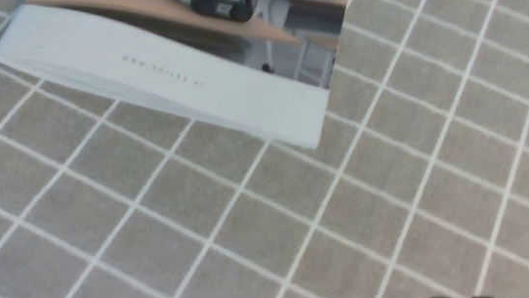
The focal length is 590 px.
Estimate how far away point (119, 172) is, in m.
0.347
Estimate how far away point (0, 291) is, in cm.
30.5
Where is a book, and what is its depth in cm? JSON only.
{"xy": [210, 28], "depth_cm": 39.7}
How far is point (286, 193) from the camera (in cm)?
35.3
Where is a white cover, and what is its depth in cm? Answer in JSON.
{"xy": [91, 53], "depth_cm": 37.2}
